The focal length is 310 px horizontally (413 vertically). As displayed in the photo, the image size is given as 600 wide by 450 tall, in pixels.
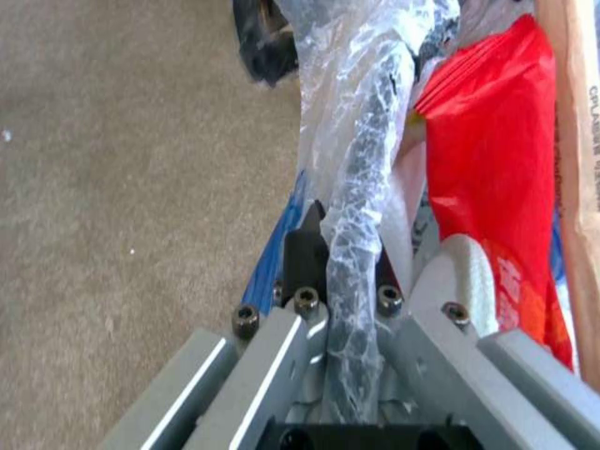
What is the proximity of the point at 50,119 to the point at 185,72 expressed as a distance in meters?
0.22

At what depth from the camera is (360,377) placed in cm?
9.4

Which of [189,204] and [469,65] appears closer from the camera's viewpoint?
[469,65]

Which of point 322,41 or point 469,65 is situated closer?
point 469,65

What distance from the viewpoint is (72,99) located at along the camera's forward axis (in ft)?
1.61

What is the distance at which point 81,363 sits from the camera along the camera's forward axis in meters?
0.35

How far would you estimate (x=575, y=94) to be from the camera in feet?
0.43

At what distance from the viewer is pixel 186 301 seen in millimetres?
407

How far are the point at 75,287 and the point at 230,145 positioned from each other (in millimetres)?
271

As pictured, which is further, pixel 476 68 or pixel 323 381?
pixel 476 68

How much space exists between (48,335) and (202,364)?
0.40 meters

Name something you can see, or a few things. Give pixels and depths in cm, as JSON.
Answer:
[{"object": "red wrapper", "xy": [494, 144], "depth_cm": 14.7}]

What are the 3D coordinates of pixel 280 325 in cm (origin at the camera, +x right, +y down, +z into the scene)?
(-0.5, 2.1, 8.6)

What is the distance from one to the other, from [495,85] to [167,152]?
46.5cm

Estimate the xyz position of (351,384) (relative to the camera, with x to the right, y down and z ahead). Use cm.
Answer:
(1.6, 3.6, 9.4)

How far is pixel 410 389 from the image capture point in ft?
0.30

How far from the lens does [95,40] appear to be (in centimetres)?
54.6

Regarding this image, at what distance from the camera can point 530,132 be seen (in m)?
0.14
